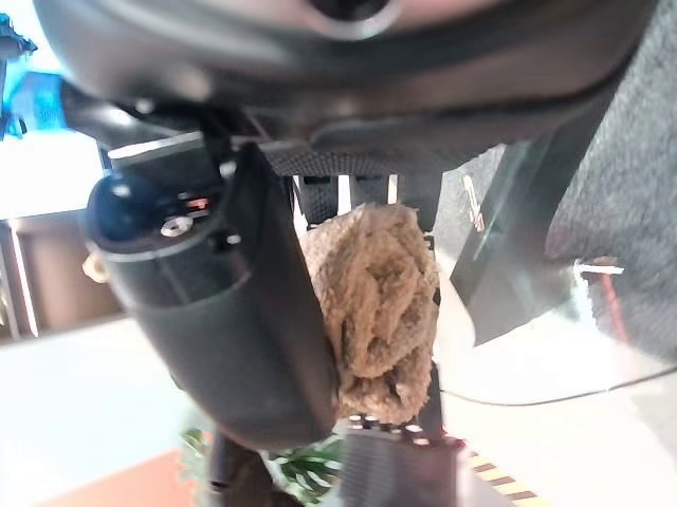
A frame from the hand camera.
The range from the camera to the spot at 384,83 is 5.1 centimetres.
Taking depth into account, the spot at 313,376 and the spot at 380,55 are 7.7 centimetres apart.
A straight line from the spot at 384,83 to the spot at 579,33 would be 2.6 centimetres long.
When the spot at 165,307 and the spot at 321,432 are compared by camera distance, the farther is the spot at 321,432.
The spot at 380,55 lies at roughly 4.7 centimetres from the camera.
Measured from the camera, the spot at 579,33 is 4.2 centimetres away.
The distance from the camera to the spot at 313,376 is 9.0 centimetres.
